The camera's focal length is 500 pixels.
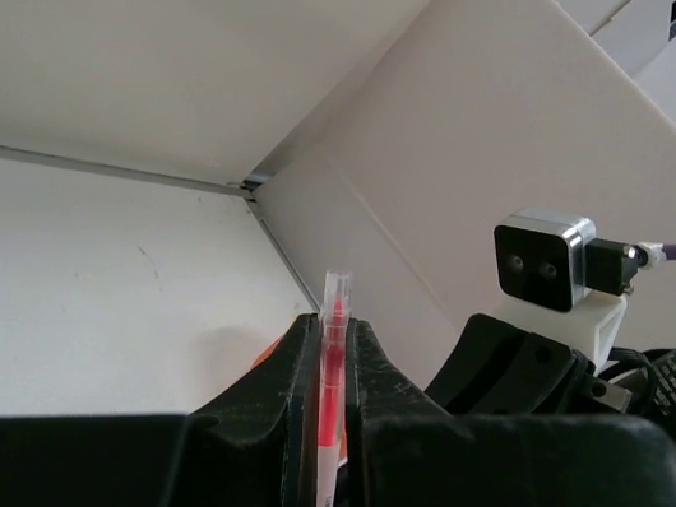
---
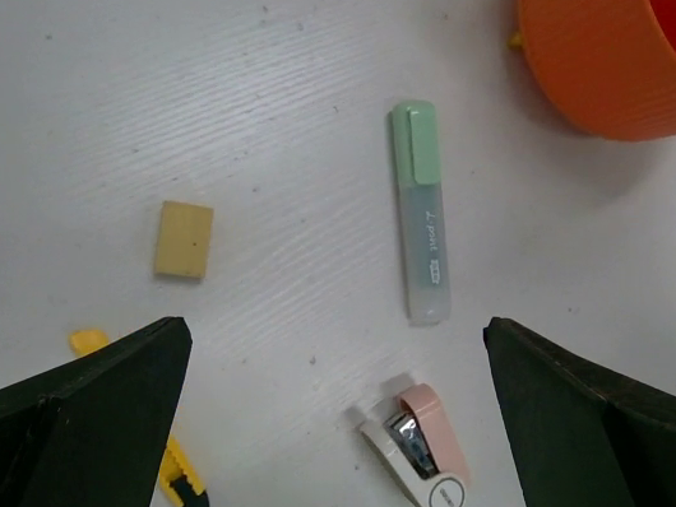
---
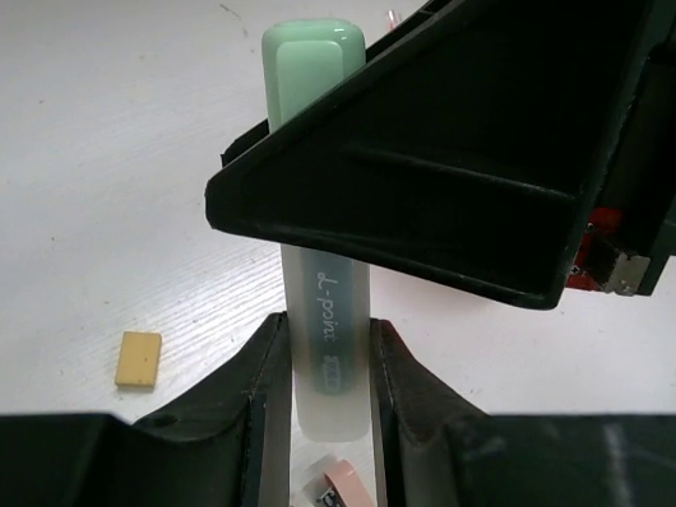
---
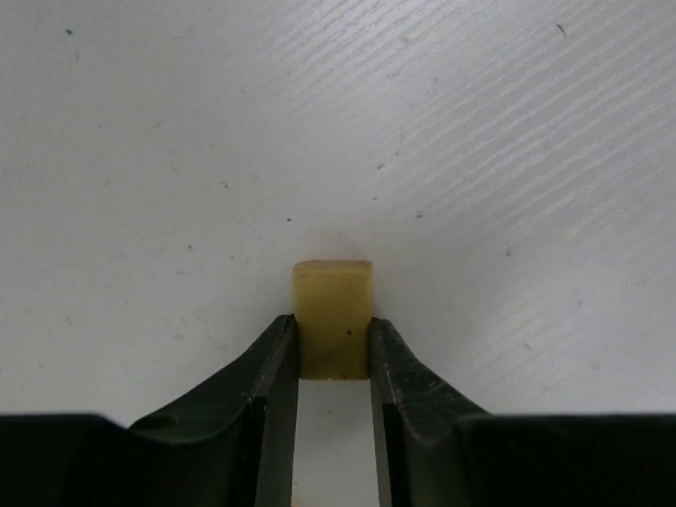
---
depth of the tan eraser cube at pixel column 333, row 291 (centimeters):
14
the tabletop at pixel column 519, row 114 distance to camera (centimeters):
13
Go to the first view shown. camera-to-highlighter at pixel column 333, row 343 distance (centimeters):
13
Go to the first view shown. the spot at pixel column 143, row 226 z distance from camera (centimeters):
60
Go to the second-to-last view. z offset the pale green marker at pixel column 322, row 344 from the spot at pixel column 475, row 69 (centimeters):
5
